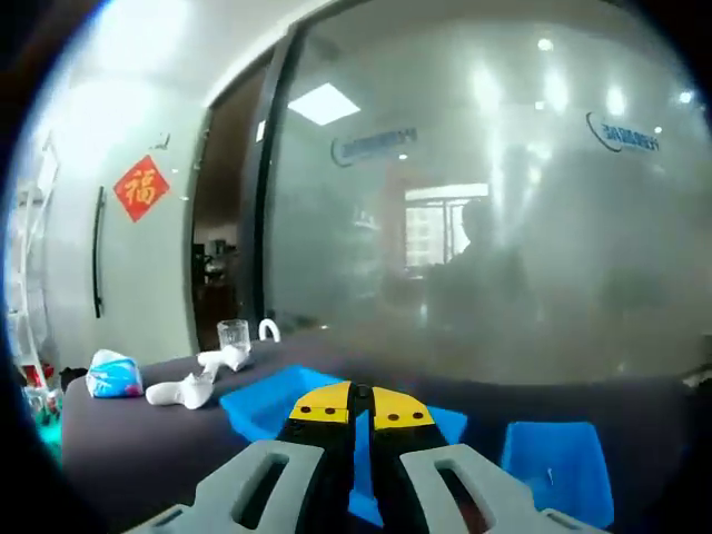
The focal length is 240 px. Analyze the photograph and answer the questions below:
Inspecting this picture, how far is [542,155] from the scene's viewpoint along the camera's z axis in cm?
32.2

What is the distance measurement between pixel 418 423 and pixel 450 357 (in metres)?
0.427

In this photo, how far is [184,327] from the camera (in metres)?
1.186

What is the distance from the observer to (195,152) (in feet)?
3.689

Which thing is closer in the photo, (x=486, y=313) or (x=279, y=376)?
(x=279, y=376)

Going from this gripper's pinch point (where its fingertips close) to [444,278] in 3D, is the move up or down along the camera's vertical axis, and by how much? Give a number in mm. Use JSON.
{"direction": "up", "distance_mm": 47}

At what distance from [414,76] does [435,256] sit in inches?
18.46

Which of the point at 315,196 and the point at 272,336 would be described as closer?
the point at 315,196

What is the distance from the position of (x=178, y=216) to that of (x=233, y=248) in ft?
2.107

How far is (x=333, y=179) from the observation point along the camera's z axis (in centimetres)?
57.2

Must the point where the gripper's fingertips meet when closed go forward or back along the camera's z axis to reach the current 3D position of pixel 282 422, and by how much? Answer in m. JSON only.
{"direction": "forward", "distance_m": 0.149}

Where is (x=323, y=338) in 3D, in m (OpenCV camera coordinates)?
(-0.123, 0.176, 0.625)

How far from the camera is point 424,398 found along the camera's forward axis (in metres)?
0.361

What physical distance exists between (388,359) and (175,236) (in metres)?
1.477

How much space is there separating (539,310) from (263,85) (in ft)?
3.978

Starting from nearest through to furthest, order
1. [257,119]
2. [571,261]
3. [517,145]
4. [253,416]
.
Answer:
1. [253,416]
2. [571,261]
3. [517,145]
4. [257,119]

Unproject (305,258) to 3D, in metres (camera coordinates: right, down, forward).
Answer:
(-0.172, -0.044, 0.634)

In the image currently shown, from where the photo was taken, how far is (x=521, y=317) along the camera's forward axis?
1.229 feet

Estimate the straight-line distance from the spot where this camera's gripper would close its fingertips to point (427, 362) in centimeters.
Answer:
39.5

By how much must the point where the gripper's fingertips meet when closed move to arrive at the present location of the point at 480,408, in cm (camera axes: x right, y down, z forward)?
(17.2, 16.5, 18.2)

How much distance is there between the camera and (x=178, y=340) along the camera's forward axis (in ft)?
3.761

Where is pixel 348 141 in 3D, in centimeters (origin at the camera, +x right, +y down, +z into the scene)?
(-5.0, -34.4, 54.1)

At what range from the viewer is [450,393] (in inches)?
14.64

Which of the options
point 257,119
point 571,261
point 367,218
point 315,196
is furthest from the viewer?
point 257,119

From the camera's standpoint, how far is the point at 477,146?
15.30 inches

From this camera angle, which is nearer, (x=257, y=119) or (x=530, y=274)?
(x=530, y=274)

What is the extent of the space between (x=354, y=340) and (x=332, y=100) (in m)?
0.692
